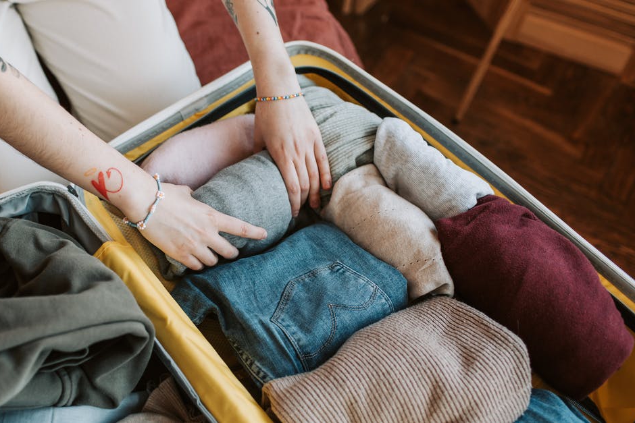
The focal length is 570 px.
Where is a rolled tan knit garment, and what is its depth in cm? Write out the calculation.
Position in the image: (389, 229)
Edge pixels: (340, 179), (452, 294)
Size in the image = sqrt((452 - 340)^2 + (294 - 179)^2) = 161 px
Actual size ≈ 19.4 cm
Distance = focal length * actual size / size in the image = 570 * 19.4 / 161 = 68.7 cm
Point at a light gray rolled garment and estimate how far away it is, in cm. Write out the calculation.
Position in the image: (265, 179)
Edge pixels: (163, 273), (365, 109)
Size in the image = sqrt((365 - 163)^2 + (273 - 109)^2) = 260 px
Actual size ≈ 33.9 cm
Distance = focal length * actual size / size in the image = 570 * 33.9 / 260 = 74.3 cm
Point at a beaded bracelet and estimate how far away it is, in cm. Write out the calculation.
Position in the image: (150, 210)
Edge pixels: (135, 227), (161, 182)
Size in the image = sqrt((161 - 135)^2 + (227 - 182)^2) = 52 px
Actual size ≈ 6.3 cm
Distance = focal length * actual size / size in the image = 570 * 6.3 / 52 = 69.1 cm
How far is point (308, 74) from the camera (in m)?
0.948
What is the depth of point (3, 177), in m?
0.869
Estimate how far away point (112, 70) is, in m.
0.922
